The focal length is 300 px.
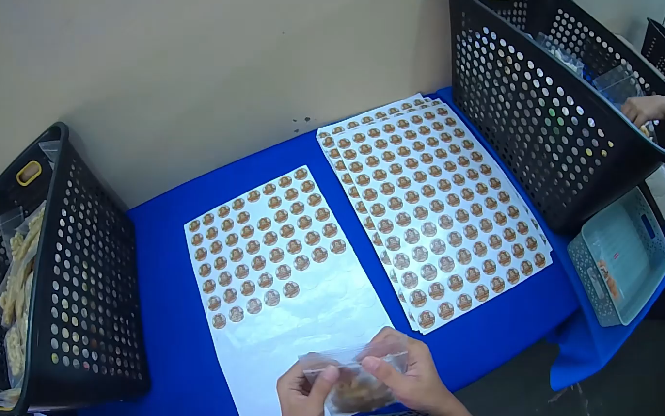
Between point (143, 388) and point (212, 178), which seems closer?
point (143, 388)

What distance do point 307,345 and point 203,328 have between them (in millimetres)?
211

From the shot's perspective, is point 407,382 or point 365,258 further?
point 365,258

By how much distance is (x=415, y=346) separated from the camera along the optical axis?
254mm

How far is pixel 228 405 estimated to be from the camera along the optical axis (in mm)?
424

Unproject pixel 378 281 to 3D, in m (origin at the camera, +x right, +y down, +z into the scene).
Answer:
(0.083, 0.131, 0.517)

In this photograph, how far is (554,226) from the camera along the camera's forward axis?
473mm

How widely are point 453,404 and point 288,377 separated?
6.83 inches

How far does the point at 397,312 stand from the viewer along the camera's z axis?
19.06 inches

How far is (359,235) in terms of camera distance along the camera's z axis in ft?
1.860

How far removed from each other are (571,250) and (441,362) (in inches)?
14.11

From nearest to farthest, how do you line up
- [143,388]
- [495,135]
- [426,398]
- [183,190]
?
[426,398] → [143,388] → [495,135] → [183,190]

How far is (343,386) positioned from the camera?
275 millimetres

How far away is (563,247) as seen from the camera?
47.4cm

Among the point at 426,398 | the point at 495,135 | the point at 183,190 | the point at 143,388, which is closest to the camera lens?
the point at 426,398

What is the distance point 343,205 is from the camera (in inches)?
23.81

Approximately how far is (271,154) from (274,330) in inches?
15.73

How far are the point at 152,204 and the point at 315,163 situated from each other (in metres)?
0.406

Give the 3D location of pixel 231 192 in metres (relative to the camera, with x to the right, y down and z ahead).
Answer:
(-0.230, -0.038, 0.652)

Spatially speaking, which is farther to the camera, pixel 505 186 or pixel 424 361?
pixel 505 186

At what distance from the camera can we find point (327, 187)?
2.074ft

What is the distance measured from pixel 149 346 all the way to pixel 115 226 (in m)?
0.271

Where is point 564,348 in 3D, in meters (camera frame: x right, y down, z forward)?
(0.560, 0.319, 0.485)
